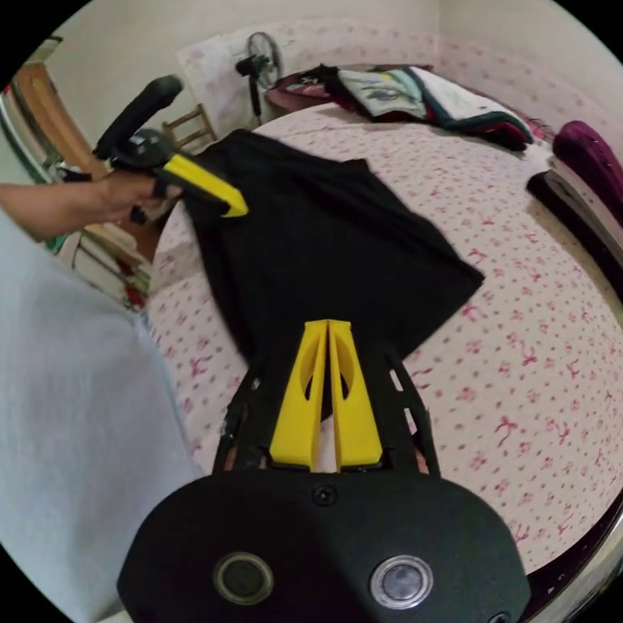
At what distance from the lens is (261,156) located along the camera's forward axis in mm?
410

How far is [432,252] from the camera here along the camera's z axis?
0.240 m

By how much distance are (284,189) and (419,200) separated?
0.216 metres

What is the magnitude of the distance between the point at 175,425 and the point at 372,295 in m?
0.269

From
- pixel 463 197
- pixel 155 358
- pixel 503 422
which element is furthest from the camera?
pixel 463 197

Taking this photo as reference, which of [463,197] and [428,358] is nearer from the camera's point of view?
[428,358]

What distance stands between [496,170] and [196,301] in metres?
0.644

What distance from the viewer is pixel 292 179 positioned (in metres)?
0.343

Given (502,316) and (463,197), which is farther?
(463,197)

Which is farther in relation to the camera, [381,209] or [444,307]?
[381,209]

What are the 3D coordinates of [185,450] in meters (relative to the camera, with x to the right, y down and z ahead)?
(-0.143, 0.152, 0.196)

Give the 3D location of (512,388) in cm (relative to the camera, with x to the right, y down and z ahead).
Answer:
(21.5, 8.0, 16.7)

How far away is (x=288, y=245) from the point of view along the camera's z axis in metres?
0.278

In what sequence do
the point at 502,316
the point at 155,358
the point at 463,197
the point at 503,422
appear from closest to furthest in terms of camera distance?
the point at 503,422
the point at 502,316
the point at 155,358
the point at 463,197

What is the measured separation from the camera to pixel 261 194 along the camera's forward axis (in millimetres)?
335

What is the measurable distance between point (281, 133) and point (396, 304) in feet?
1.885

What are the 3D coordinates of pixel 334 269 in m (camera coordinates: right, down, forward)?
(0.026, -0.049, 0.254)

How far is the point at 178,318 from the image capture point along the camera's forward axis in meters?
0.271

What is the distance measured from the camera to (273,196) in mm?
329

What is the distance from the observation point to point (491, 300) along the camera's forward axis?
214mm

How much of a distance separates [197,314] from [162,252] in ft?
0.593

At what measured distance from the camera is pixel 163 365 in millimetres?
245

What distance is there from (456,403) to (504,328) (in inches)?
4.33
